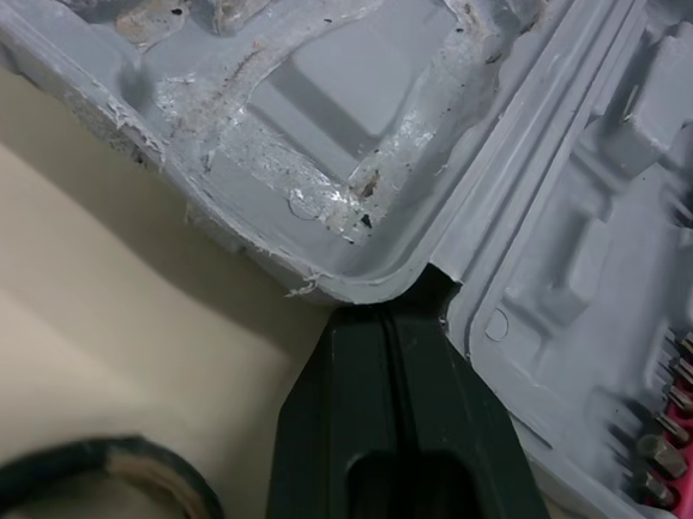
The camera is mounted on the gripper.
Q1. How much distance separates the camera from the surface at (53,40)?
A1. approximately 7.2 cm

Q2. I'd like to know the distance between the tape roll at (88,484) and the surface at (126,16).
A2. approximately 8.6 cm

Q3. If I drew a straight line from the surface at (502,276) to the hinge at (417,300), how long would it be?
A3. approximately 2.2 cm

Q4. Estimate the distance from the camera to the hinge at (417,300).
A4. approximately 8.4 cm

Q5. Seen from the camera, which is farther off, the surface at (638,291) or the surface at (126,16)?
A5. the surface at (638,291)

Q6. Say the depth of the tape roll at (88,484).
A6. approximately 7.4 cm

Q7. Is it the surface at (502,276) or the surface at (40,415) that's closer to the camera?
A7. the surface at (40,415)

